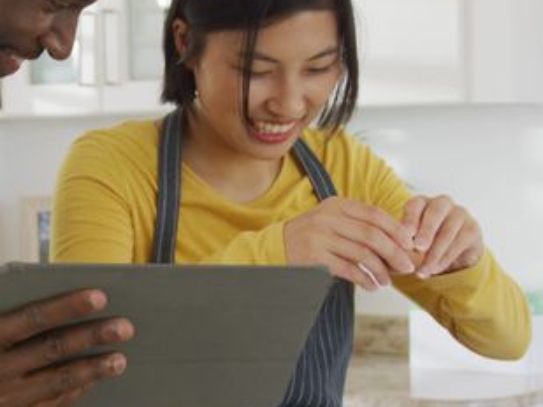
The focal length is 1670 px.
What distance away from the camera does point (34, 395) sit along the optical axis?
1160 mm

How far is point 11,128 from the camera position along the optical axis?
4.35 metres

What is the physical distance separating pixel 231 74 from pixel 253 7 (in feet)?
0.24

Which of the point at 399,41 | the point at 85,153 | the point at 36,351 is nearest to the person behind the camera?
the point at 36,351

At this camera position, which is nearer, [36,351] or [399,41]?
[36,351]

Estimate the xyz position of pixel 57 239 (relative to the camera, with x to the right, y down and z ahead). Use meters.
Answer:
(-0.24, 0.04, 1.83)

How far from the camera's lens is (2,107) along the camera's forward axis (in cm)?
410

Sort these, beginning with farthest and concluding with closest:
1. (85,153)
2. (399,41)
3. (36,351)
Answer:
1. (399,41)
2. (85,153)
3. (36,351)

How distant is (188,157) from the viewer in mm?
1891

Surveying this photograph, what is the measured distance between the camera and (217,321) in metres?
1.26

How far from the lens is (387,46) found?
10.8 feet

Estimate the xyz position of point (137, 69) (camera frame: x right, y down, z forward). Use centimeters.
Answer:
(-30, -30, 374)

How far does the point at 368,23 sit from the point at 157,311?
85.3 inches

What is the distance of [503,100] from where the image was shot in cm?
331

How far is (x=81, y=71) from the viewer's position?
384cm

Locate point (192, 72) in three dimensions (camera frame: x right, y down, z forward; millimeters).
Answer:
(-88, -145, 1860)

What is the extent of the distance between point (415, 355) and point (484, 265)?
1549 mm

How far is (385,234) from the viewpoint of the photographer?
5.45ft

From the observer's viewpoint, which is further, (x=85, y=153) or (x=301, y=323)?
(x=85, y=153)

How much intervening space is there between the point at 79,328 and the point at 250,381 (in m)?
0.23

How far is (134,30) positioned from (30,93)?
370mm

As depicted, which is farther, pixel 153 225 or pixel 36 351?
pixel 153 225

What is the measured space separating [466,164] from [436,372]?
461mm
